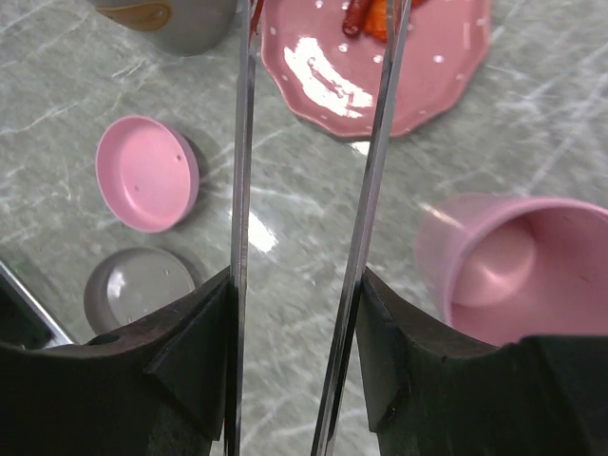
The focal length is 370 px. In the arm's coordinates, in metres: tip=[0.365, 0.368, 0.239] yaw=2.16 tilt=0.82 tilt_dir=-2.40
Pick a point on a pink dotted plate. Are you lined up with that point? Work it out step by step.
Pink dotted plate: pixel (146, 161)
Spot straight below the gripper: (345, 229)
Offset right in the image: about -0.202 m
Offset up in the image: about 0.067 m
Image right, in the arm's axes = (cos(yaw), sin(yaw)) = (cos(2.16), sin(2.16)) = (-0.556, 0.831)
Image up, in the arm's axes = (-sin(yaw), cos(yaw)) = (-0.831, -0.556)
Move = offset right * image right + offset up * image up = -0.202 * (-0.556, 0.831) + 0.067 * (-0.831, -0.556) = (0.057, -0.205) m
Target = tip + move = (0.365, 0.368) + (0.057, -0.205) = (0.422, 0.163) m
Distance to move = sqrt(0.057^2 + (-0.205)^2) = 0.213 m
Lined up (within 0.02 m)? 0.213 >= 0.02, so no
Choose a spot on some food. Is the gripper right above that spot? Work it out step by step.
Food: pixel (357, 21)
Spot straight below the gripper: (345, 229)
Offset right in the image: about 0.012 m
Offset up in the image: about 0.182 m
Image right, in the arm's axes = (cos(yaw), sin(yaw)) = (cos(2.16), sin(2.16)) = (-0.556, 0.831)
Image up, in the arm's axes = (-sin(yaw), cos(yaw)) = (-0.831, -0.556)
Move = offset right * image right + offset up * image up = 0.012 * (-0.556, 0.831) + 0.182 * (-0.831, -0.556) = (-0.158, -0.091) m
Target = tip + move = (0.365, 0.368) + (-0.158, -0.091) = (0.207, 0.277) m
Distance to move = sqrt((-0.158)^2 + (-0.091)^2) = 0.182 m
Lined up (within 0.02 m)? 0.182 >= 0.02, so no
